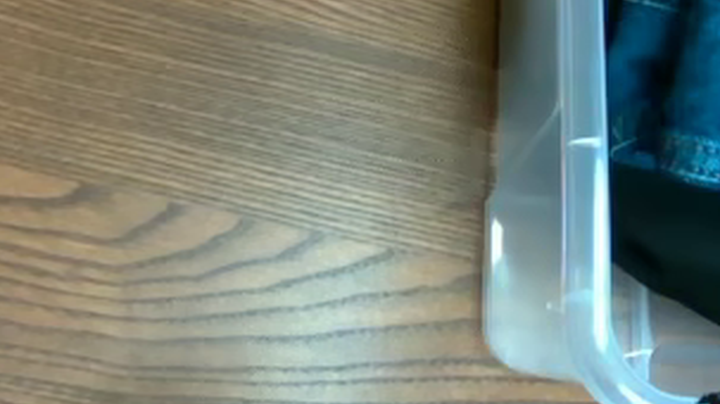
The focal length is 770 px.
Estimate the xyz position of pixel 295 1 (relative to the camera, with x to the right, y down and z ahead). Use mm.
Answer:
(-30, -94, 353)

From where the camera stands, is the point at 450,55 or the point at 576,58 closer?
the point at 576,58

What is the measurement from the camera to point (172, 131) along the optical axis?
33.0 centimetres

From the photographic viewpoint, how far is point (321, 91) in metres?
0.34

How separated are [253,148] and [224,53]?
0.152 ft

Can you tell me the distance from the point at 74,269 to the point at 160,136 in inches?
2.58

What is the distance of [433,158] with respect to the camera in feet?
1.14

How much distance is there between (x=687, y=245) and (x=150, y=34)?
24.0cm

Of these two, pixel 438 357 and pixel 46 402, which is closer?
pixel 46 402

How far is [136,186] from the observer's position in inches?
12.68

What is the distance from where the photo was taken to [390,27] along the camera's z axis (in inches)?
14.11

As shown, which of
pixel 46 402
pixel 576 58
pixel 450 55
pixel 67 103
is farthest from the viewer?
pixel 450 55

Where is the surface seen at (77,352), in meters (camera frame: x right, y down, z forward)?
(-0.112, 0.059, 0.304)

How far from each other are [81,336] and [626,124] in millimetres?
225

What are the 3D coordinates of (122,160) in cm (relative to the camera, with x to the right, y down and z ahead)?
(-10.1, -1.8, 32.4)

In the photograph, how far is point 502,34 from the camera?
36.7 cm

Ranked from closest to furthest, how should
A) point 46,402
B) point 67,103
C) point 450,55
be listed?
point 46,402 → point 67,103 → point 450,55

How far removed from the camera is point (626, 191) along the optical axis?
12.08 inches

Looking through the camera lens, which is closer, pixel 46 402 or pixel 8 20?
pixel 46 402

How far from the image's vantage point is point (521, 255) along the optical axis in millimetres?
342

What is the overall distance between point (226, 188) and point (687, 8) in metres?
0.19

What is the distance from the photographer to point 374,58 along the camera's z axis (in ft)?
1.16

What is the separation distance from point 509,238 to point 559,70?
0.405 feet
